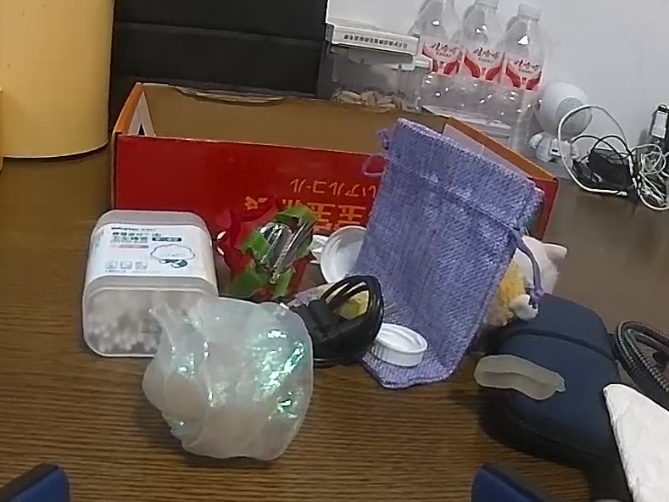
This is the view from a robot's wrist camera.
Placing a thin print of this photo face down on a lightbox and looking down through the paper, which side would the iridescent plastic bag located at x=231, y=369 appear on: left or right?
right
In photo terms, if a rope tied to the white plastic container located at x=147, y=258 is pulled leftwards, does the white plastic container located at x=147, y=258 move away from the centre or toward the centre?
away from the centre
